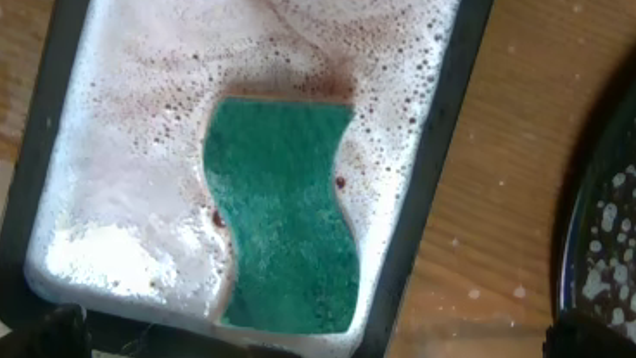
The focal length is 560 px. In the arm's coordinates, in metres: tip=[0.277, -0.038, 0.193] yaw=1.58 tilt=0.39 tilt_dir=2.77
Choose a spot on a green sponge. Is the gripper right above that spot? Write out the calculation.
Green sponge: at (273, 137)
Spot straight below the gripper: (261, 171)
Gap right in the picture ~ 0.006 m
Gap up in the picture ~ 0.016 m
Picture right, in the arm's axes = (cos(yaw), sin(yaw)) = (cos(1.58), sin(1.58)) = (-0.009, 1.000)
Picture up, in the arm's axes = (-sin(yaw), cos(yaw)) = (-1.000, -0.009)
Move = gap right * picture right + gap up * picture up = 0.006 * (-0.009, 1.000) + 0.016 * (-1.000, -0.009) = (-0.016, 0.006) m
Goal = tip + move = (0.277, -0.038) + (-0.016, 0.006) = (0.261, -0.032) m
Length of the move = sqrt((-0.016)**2 + 0.006**2) = 0.017 m
Lined up (within 0.02 m)? 0.017 < 0.02, so yes
